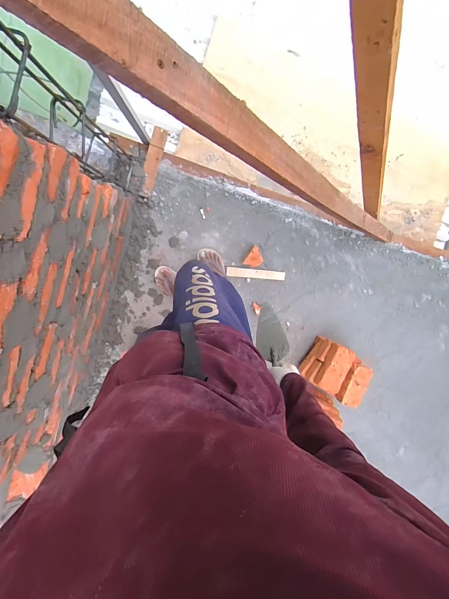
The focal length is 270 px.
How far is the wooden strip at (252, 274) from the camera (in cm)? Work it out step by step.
Endpoints: (226, 271), (285, 276)
True size ≈ 27.9 cm
Size in the image = √((285 − 226)² + (276 − 271)²) = 59 px
Distance from the camera = focal length × true size ÷ size in the image = 270 × 27.9 ÷ 59 = 127.7 cm
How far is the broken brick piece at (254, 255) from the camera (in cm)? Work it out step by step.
Endpoints: (257, 246), (244, 265)
True size ≈ 10.9 cm
Size in the image = √((257 − 244)² + (265 − 246)²) = 23 px
Distance from the camera = focal length × true size ÷ size in the image = 270 × 10.9 ÷ 23 = 128.0 cm
